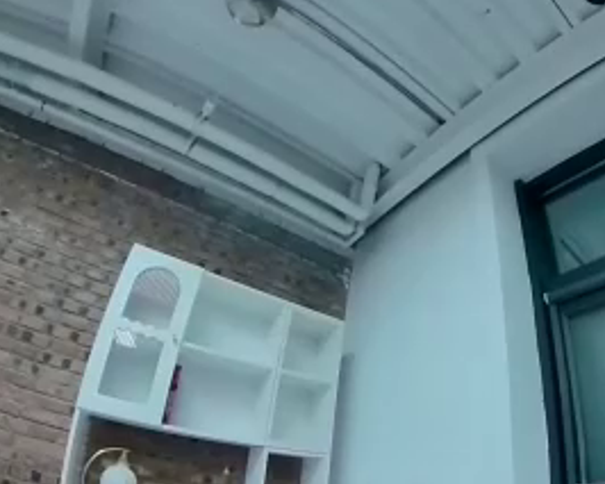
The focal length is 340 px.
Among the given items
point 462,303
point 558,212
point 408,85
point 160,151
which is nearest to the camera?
point 462,303

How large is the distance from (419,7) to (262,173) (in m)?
1.141

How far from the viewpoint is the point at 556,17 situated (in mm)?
1217

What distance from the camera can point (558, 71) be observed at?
122.4cm

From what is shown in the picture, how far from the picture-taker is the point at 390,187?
6.821ft

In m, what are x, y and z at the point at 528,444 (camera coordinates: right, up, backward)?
(0.687, -0.636, -0.792)

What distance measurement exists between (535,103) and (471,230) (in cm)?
70.6

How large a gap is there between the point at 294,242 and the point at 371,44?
4.045ft

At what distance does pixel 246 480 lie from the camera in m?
1.375

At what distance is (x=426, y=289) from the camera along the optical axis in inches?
60.06

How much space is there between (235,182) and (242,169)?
0.139m

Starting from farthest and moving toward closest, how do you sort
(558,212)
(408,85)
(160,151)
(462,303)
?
(160,151) > (408,85) > (558,212) > (462,303)

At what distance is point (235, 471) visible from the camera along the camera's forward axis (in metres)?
1.476

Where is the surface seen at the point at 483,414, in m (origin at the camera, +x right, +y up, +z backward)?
(0.571, -0.565, -0.918)

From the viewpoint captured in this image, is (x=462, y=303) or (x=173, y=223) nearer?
(x=462, y=303)

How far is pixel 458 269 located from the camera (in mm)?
1379

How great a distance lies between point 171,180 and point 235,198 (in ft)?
1.252

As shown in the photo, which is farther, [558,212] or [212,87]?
[212,87]

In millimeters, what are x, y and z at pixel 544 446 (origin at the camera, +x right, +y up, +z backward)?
(788, -685, -819)

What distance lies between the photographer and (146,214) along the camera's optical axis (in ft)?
6.437

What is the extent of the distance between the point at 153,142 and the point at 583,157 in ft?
7.218

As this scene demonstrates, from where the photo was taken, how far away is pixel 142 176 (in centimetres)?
206.5
